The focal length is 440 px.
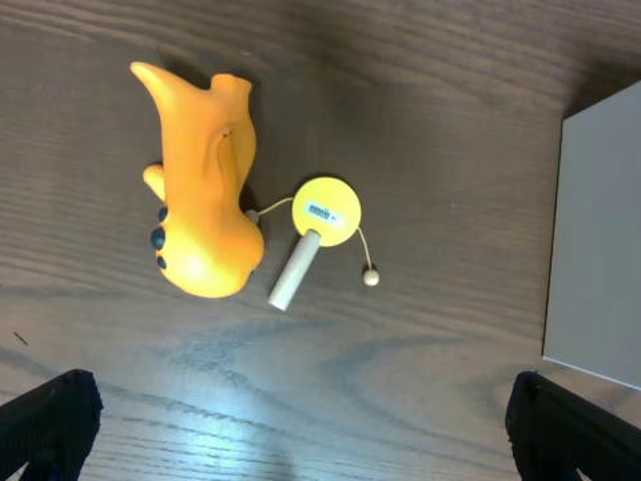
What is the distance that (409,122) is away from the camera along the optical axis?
33.5cm

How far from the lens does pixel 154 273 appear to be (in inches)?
12.07

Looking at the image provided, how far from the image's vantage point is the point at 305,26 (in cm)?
33.1

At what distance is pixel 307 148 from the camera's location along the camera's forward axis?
0.325 metres

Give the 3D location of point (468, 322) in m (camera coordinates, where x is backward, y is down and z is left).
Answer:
(-0.330, 0.061, -0.110)

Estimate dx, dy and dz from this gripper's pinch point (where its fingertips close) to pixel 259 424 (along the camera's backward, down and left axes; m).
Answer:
(-0.213, 0.098, 0.038)

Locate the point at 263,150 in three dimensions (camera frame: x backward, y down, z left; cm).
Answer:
(-32.1, -6.7, 4.3)

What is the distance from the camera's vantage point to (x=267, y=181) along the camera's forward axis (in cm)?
32.0

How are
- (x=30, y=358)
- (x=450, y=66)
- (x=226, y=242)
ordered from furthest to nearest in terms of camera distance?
(x=450, y=66), (x=30, y=358), (x=226, y=242)

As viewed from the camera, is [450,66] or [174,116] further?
[450,66]

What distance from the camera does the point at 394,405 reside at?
0.320 meters

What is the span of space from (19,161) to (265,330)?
0.217 metres

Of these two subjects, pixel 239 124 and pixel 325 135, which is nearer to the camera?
pixel 239 124

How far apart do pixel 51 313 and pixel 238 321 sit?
5.23 inches

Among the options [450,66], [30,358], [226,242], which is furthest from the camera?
[450,66]

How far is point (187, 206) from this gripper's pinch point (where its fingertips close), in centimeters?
17.9

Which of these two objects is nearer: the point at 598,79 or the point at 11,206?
the point at 11,206

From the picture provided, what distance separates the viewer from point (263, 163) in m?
0.321

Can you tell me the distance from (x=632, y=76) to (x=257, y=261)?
0.335 m

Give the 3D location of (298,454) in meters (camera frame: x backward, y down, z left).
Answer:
(-0.310, 0.154, 0.016)

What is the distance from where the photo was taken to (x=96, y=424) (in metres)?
0.097

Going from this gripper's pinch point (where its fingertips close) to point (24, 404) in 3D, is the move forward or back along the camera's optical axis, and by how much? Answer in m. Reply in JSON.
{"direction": "back", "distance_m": 0.022}

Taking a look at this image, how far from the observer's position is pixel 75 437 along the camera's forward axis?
86 mm

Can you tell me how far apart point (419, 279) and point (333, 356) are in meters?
0.086

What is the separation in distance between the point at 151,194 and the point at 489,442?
309 millimetres

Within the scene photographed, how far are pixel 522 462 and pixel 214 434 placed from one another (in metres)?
0.262

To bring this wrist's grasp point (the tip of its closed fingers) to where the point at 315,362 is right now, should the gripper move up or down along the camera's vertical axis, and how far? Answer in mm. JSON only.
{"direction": "down", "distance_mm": 55}
